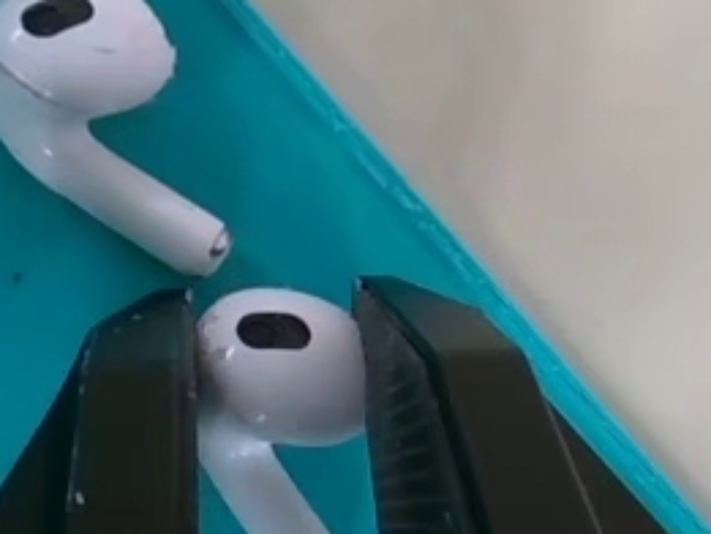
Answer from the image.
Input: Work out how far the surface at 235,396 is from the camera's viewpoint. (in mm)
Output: 93
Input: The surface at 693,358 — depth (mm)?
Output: 130
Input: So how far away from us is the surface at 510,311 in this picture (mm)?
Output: 121
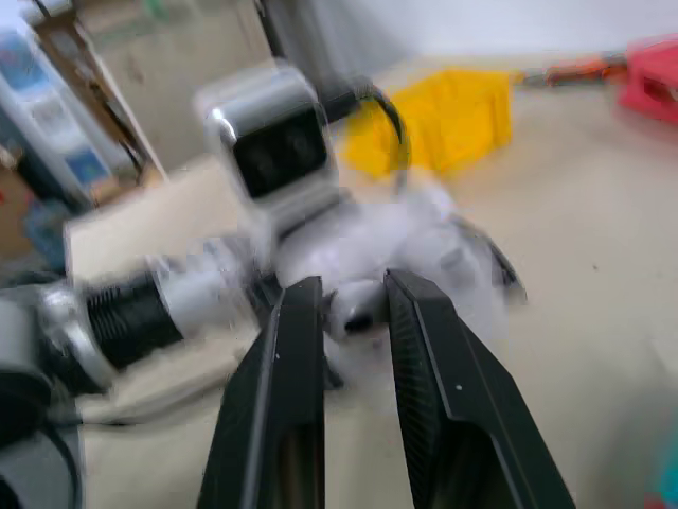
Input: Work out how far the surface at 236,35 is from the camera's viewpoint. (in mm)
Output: 978
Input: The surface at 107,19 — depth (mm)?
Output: 855
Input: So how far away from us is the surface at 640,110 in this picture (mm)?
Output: 430
